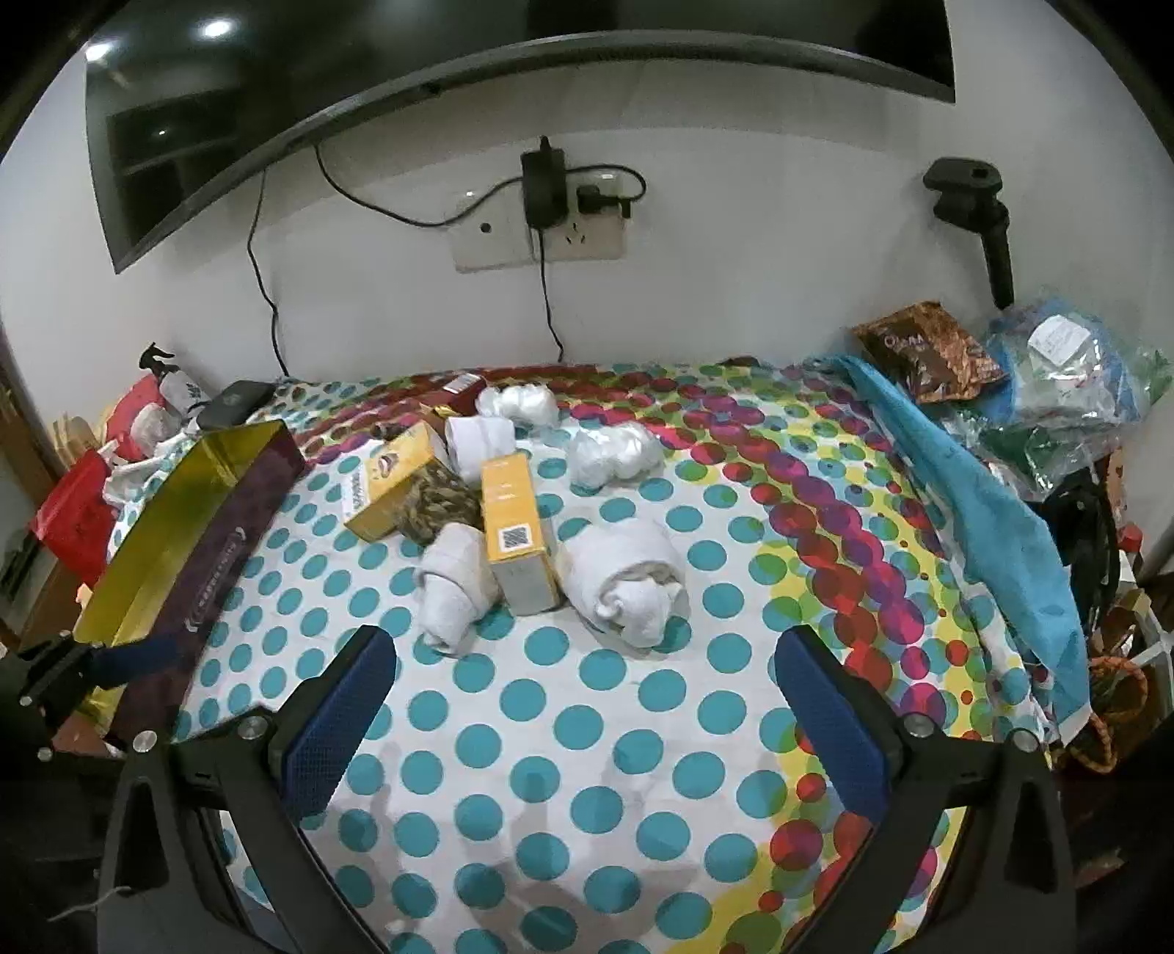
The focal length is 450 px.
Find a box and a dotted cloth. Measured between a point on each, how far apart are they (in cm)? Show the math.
Box: pixel (519, 558), depth ≈ 22.5 cm
Dotted cloth: pixel (548, 789), depth ≈ 18.2 cm
Offset in the image plane ≈ 10.9 cm
Depth offset = 22.5 - 18.2 = 4.3 cm
Total distance = √(offset in the image plane² + depth offset²) = √(10.9² + 4.3²) = 11.7 cm
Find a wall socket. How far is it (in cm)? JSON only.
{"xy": [495, 236], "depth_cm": 38.1}
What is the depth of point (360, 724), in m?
0.08
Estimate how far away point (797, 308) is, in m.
0.39
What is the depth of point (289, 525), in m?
0.33
